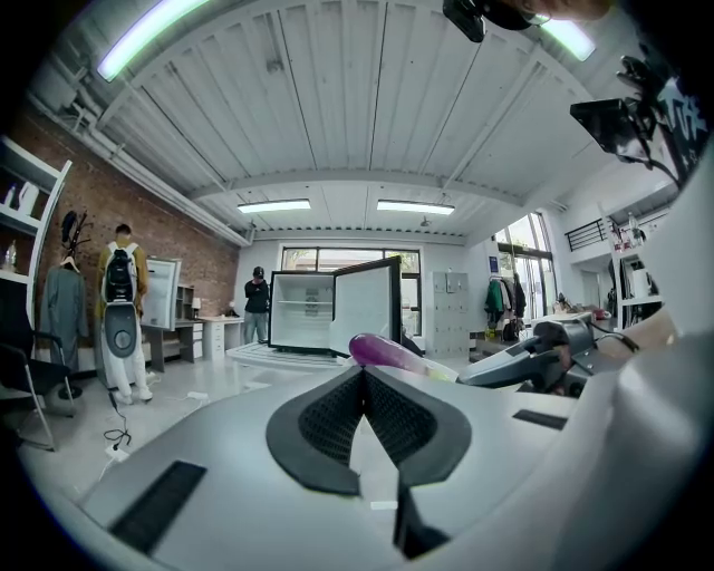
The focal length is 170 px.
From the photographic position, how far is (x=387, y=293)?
67.2cm

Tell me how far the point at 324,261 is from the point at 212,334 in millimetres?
2841

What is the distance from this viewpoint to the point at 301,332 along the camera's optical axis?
113.7 centimetres

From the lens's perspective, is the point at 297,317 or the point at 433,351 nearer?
the point at 297,317

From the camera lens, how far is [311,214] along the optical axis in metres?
3.30

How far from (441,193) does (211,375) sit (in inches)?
176.51

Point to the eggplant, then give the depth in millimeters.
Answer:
[386, 351], 115 millimeters

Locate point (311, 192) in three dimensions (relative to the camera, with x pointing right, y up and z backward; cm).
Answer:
(-78.5, 153.2, -256.1)

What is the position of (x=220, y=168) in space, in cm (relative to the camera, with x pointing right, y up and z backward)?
(-202.6, 168.7, -176.2)

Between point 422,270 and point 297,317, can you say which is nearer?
point 297,317

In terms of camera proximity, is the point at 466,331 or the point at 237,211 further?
the point at 466,331

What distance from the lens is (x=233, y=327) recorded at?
3099 millimetres

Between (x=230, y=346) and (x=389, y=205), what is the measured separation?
4146 mm

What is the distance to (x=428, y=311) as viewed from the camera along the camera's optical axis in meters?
3.58

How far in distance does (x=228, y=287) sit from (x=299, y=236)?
6.988ft

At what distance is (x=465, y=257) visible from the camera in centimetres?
386.2

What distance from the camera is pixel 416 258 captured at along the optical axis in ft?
13.15

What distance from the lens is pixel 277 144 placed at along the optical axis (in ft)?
5.14
